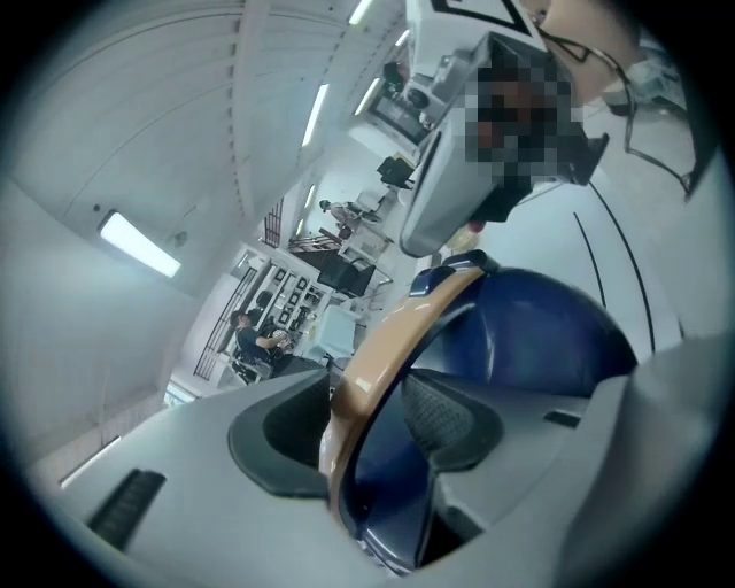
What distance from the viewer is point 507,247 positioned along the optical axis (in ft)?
1.17

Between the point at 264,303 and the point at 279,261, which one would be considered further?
the point at 279,261

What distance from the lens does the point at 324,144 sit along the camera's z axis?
154.14 inches

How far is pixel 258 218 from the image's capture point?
3162 millimetres

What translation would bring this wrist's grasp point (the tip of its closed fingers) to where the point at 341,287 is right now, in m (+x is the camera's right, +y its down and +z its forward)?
(-0.346, -0.063, 2.319)

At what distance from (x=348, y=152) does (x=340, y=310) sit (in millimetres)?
4376

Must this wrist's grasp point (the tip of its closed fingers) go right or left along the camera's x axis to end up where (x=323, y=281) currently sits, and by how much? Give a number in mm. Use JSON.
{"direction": "left", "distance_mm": 632}

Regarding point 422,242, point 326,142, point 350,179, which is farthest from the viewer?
point 350,179

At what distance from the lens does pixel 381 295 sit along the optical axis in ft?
8.74

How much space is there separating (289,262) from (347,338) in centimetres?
201.3

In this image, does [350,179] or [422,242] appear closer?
[422,242]

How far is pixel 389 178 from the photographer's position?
8.217 feet

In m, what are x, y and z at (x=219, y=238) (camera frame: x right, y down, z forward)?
(-2.619, -0.902, 2.514)

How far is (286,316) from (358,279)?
4.794ft

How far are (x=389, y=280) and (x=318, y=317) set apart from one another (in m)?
1.22

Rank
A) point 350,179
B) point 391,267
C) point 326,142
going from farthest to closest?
point 350,179 > point 326,142 > point 391,267

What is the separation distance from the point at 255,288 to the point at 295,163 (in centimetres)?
319.9

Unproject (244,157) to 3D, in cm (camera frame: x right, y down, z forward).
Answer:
(-167.1, -179.9, 174.9)

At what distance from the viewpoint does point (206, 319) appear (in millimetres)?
5900

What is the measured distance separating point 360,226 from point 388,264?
118.3cm

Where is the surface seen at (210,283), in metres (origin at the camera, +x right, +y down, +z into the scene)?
(-2.815, -0.095, 2.535)

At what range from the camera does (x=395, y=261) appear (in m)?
2.90

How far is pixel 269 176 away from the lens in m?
2.87

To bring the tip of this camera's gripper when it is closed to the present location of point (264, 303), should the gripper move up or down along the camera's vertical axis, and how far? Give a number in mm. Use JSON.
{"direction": "down", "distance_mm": 208}

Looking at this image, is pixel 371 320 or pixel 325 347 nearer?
pixel 325 347

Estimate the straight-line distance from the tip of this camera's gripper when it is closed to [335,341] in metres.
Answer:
2.05

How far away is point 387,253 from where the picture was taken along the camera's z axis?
11.144 feet
